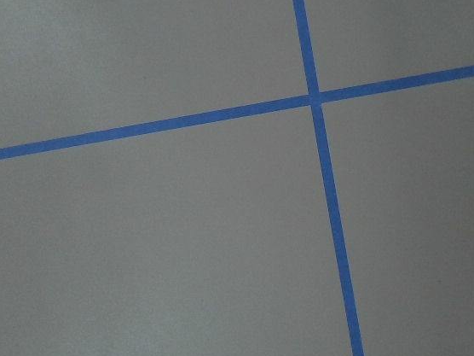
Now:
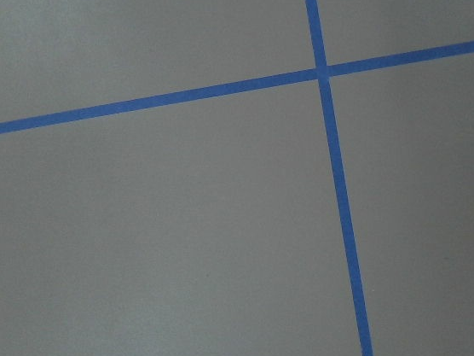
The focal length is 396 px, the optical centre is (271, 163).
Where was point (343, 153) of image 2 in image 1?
[336, 178]
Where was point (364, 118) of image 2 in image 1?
[357, 143]
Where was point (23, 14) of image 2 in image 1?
[16, 41]
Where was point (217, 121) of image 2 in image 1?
[211, 147]
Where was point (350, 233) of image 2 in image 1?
[344, 258]
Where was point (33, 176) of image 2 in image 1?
[27, 203]
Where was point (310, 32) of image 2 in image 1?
[303, 58]
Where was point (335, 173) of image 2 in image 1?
[329, 198]
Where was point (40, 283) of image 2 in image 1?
[34, 310]
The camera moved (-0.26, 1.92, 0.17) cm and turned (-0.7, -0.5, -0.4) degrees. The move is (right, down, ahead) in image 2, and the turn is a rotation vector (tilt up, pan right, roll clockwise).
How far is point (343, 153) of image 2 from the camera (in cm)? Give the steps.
Same point in image 1: (336, 178)
Lens distortion: small
Without the rotation = (336, 178) rotated by (0.7, 0.5, 0.4) degrees = (339, 174)
Disparity in y = 174 − 153 = 21 px
Pixels from centre = 174 − 163 = 11 px
Depth = (focal length × move down − pixels from centre × move ahead) / disparity = (396 × 1.92 − 11 × 0.17) / 21 = (760.32 − 1.87) / 21 = 758.45 / 21 = 36.1 cm
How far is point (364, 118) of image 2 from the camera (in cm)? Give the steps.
Same point in image 1: (357, 143)
Lens distortion: small
Without the rotation = (357, 143) rotated by (0.7, 0.5, 0.4) degrees = (361, 139)
Disparity in y = 139 − 118 = 21 px
Pixels from centre = 139 − 163 = -24 px
Depth = (focal length × move down − pixels from centre × move ahead) / disparity = (396 × 1.92 − (-24) × 0.17) / 21 = (760.32 − (-4.08)) / 21 = 764.4 / 21 = 36.4 cm
